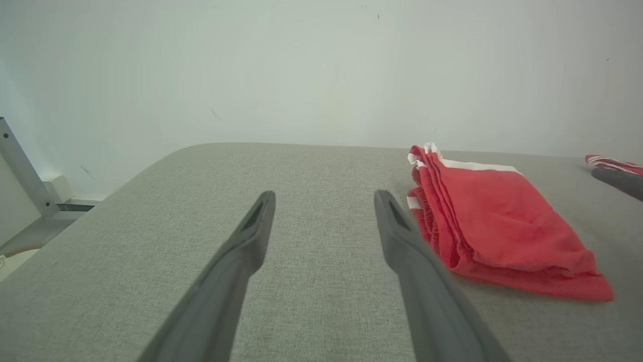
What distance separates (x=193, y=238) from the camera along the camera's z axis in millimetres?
265

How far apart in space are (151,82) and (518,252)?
79.8cm

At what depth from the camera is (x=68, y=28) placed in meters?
0.549

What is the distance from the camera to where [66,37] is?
558 millimetres

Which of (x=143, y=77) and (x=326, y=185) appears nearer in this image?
(x=326, y=185)

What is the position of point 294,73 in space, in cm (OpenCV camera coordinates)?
(-6.5, -28.8, 58.9)

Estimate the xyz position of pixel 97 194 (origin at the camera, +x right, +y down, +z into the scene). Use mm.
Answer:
(-742, 9, 777)

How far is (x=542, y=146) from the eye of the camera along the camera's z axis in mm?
650

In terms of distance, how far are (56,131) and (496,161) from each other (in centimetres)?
113.5

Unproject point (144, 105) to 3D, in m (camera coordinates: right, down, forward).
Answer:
(-0.474, -0.232, 0.635)

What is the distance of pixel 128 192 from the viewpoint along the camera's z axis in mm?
358

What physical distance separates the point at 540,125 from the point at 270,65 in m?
0.722

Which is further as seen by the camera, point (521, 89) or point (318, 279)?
point (521, 89)

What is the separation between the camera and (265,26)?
0.544 meters

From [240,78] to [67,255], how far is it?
0.499m

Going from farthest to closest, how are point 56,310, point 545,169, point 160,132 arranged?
1. point 160,132
2. point 545,169
3. point 56,310

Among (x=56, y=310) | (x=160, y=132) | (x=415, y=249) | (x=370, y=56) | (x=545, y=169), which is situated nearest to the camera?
(x=415, y=249)

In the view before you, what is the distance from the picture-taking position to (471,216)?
0.750 feet

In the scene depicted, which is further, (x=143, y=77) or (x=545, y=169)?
(x=143, y=77)

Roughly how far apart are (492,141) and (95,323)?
2.745 feet

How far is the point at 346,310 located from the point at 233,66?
23.83 inches

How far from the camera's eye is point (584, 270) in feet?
0.667

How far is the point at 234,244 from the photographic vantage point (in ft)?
0.257
